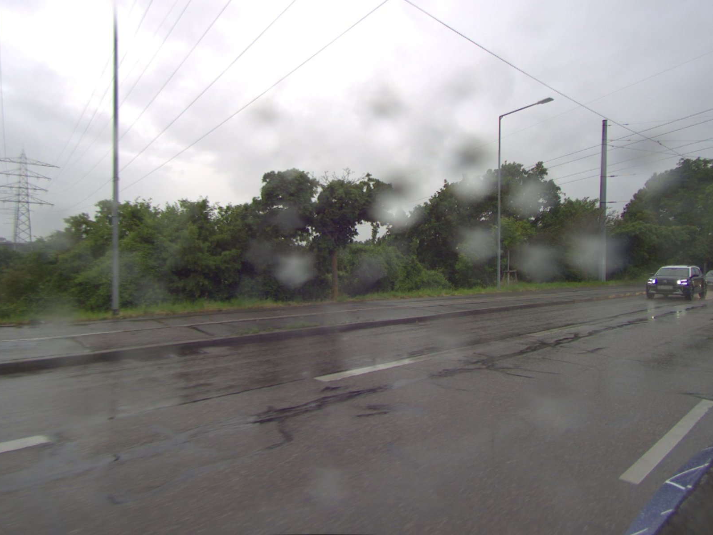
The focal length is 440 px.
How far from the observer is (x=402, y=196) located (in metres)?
15.6

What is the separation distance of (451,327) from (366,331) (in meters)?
2.25

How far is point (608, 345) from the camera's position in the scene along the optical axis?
343 inches

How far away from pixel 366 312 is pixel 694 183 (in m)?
74.4

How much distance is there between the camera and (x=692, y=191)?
65871 mm

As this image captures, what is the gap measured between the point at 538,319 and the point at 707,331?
11.6 feet

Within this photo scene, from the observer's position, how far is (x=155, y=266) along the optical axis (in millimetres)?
13369

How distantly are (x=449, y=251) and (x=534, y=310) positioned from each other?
56.6 feet

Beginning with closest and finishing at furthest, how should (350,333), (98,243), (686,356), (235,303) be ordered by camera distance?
1. (686,356)
2. (350,333)
3. (235,303)
4. (98,243)

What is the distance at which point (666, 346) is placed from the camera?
8.70 meters

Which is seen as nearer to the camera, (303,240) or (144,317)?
(144,317)

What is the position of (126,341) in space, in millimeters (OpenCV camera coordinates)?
(-3948, 1218, 7341)

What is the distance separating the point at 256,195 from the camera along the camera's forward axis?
13942 millimetres

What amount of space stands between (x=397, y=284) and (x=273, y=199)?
40.2 feet

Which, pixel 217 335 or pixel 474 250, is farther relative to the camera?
pixel 474 250

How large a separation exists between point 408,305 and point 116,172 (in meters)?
8.93

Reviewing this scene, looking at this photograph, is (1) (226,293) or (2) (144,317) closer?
(2) (144,317)

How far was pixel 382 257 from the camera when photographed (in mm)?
20629

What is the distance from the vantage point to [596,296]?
21.5 m

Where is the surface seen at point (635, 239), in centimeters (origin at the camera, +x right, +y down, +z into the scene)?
(2267, -220, 3784)

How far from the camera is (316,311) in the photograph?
11795mm

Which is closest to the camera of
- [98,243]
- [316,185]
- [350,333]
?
[350,333]

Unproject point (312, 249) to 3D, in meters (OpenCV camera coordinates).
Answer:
(-1.74, -0.69, 17.39)
